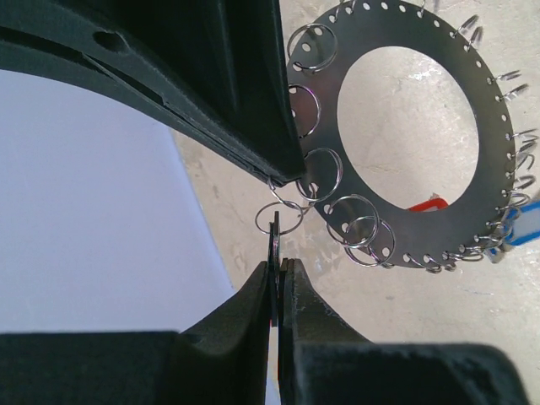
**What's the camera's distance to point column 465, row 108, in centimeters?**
28.8

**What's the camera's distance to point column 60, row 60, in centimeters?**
11.7

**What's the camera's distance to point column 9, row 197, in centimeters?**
56.2

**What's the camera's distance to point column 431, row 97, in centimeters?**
30.8

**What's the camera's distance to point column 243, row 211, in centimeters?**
57.7

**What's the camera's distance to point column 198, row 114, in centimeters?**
12.3

